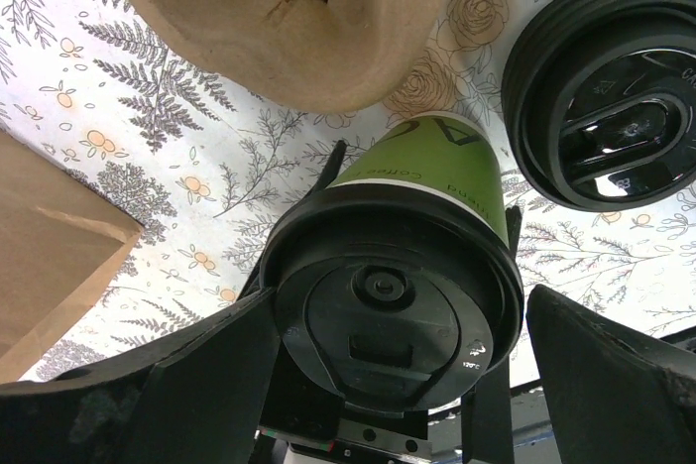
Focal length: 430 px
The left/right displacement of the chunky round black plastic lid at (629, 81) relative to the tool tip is 7.9 centimetres right.
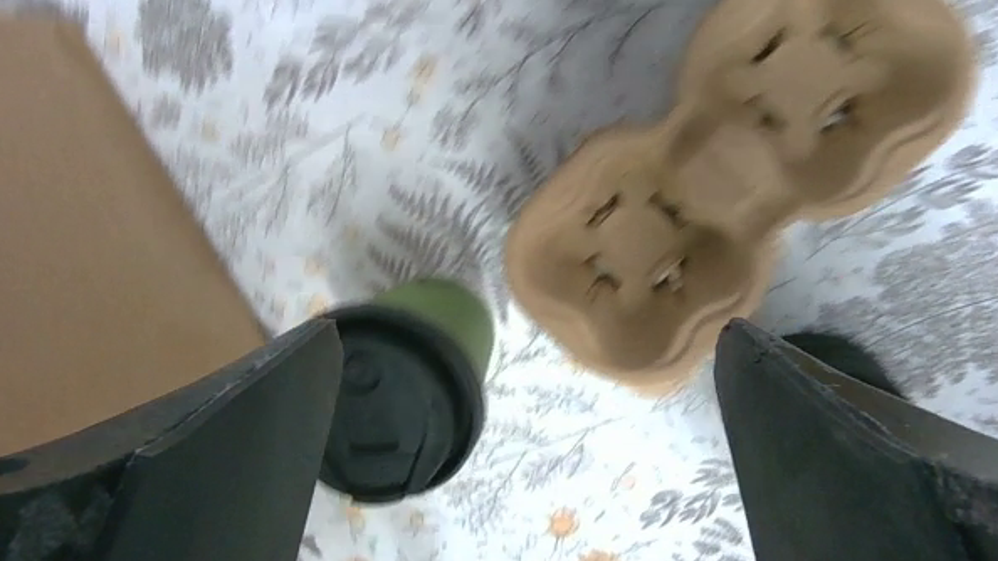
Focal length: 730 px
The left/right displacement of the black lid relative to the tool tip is 4.7 centimetres left.
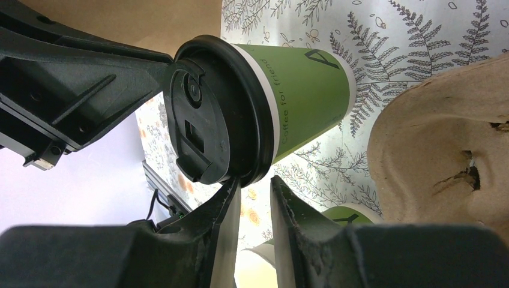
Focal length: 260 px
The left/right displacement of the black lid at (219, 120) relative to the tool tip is 1.7 centimetres left.
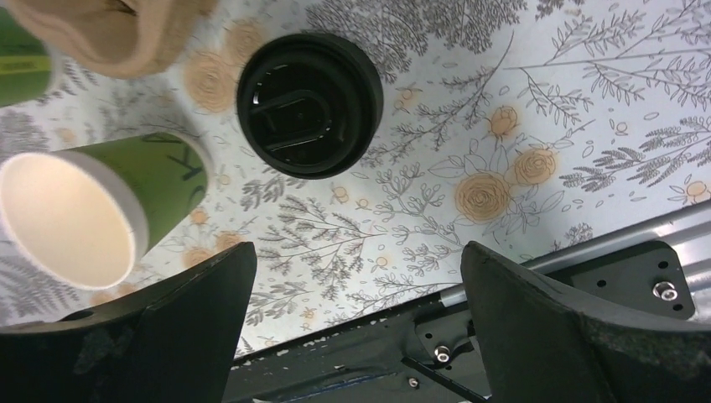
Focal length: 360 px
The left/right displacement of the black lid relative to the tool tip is 2.7 centimetres left.
